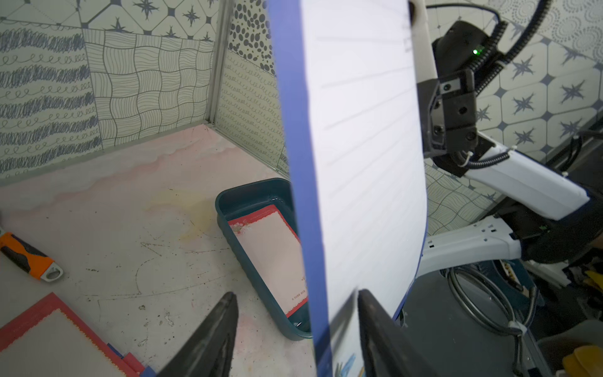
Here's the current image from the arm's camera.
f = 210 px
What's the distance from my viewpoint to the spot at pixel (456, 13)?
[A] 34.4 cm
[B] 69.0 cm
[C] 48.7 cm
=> [C]
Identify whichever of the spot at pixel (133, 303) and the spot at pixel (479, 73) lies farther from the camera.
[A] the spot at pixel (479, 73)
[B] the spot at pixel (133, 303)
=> [B]
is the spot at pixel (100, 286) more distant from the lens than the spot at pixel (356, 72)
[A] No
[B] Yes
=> [B]
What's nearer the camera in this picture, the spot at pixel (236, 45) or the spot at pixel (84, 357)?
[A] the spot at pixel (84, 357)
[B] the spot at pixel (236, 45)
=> [A]
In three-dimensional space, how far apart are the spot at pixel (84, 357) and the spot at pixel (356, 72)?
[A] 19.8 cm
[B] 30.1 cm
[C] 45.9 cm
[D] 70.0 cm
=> [C]
